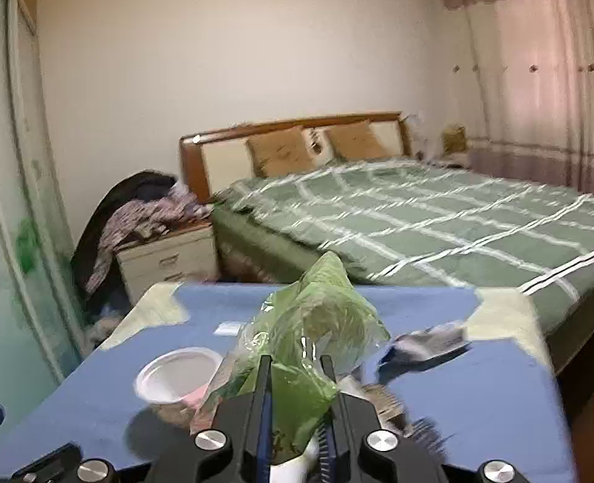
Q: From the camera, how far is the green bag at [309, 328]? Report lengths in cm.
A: 12
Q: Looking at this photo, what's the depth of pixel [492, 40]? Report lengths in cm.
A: 273
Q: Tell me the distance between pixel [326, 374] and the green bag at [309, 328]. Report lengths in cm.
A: 2
